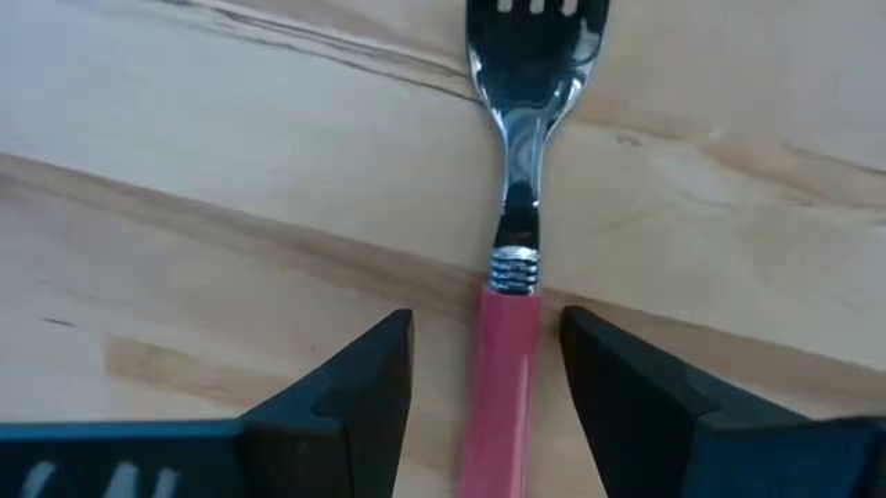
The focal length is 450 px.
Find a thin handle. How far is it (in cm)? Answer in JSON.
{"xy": [496, 436], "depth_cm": 11.2}
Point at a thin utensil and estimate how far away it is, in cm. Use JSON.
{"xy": [533, 39], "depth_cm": 9.0}
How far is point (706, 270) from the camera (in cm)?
10.3
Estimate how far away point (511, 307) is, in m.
0.10
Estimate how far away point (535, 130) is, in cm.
9.5
